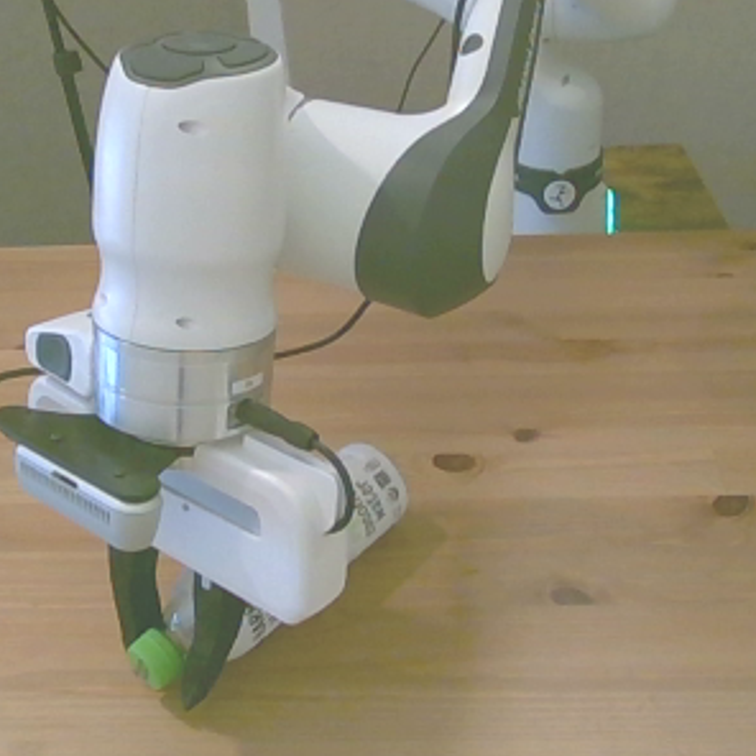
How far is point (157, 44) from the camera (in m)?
0.428
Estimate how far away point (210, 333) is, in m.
0.443
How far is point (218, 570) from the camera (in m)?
0.480
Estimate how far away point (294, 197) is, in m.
0.486
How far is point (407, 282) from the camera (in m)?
0.477
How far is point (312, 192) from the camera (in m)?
0.483
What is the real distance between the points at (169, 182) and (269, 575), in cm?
18.5
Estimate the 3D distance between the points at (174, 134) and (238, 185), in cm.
3.4
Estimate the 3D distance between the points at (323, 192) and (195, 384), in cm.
11.1
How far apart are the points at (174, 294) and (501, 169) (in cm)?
17.1
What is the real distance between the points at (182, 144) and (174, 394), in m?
0.114
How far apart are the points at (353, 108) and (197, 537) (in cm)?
22.8
